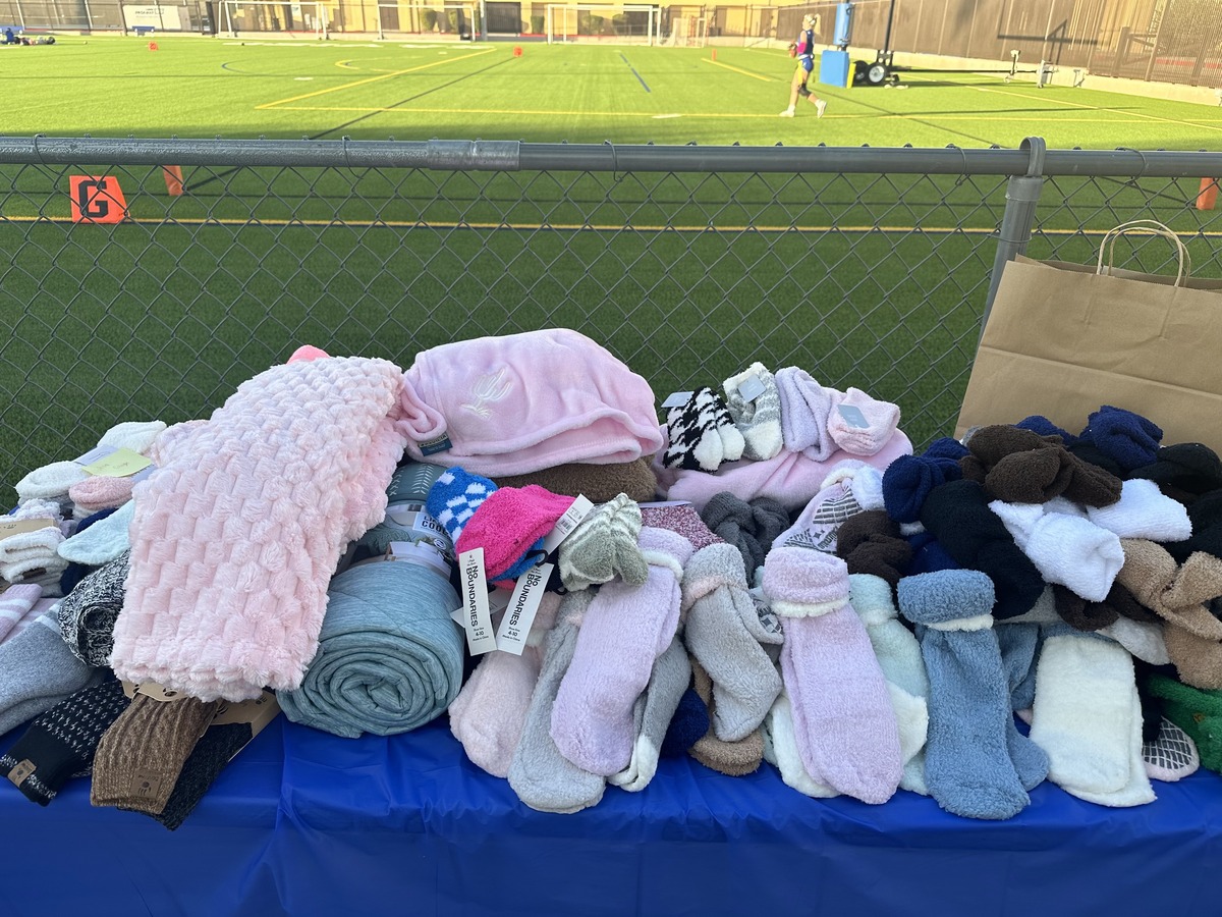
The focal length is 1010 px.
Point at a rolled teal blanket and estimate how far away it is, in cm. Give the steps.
Pixel: (381, 653)
Opposite edges: (328, 732), (435, 573)
Size in the image = sqrt((435 - 328)^2 + (732 - 573)^2) = 192 px
Actual size: about 16.6 cm
Depth = focal length * actual size / size in the image = 1010 * 16.6 / 192 = 87.3 cm
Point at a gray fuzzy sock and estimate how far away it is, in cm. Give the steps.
Pixel: (537, 741)
Opposite edges: (546, 809), (570, 592)
Size in the image = sqrt((570 - 546)^2 + (809 - 592)^2) = 218 px
Actual size: about 18.3 cm
Depth = focal length * actual size / size in the image = 1010 * 18.3 / 218 = 84.8 cm
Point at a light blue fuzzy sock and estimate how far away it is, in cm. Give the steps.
Pixel: (963, 695)
Opposite edges: (943, 570), (985, 817)
Size in the image = sqrt((985 - 943)^2 + (817 - 570)^2) = 251 px
Actual size: about 21.3 cm
Depth = focal length * actual size / size in the image = 1010 * 21.3 / 251 = 85.7 cm
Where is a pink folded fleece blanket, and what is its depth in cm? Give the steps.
Pixel: (257, 526)
Opposite edges: (159, 683), (362, 357)
Size in the image = sqrt((362 - 159)^2 + (683 - 357)^2) = 384 px
Actual size: about 31.6 cm
Depth = focal length * actual size / size in the image = 1010 * 31.6 / 384 = 83.1 cm
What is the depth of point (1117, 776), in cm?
83.5
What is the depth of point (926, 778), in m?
0.843
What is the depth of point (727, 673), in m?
0.863
